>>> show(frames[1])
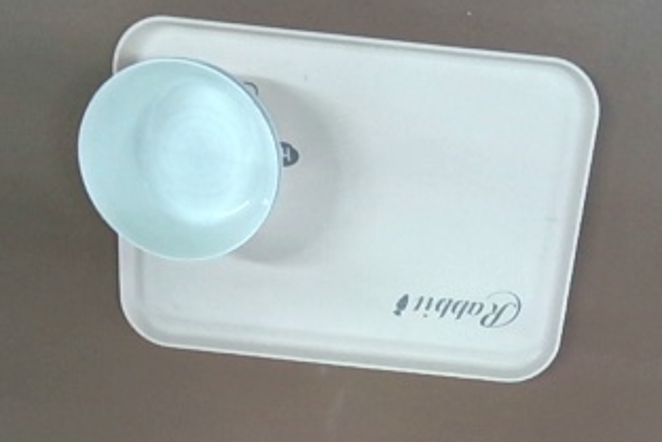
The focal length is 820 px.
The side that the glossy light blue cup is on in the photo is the left.
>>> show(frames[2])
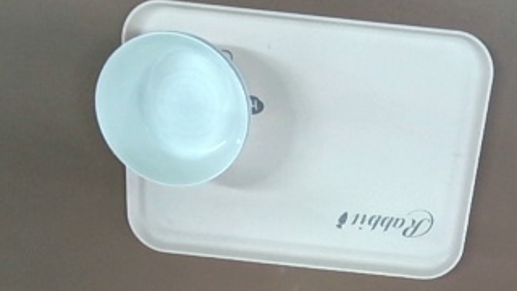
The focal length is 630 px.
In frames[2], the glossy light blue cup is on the left.
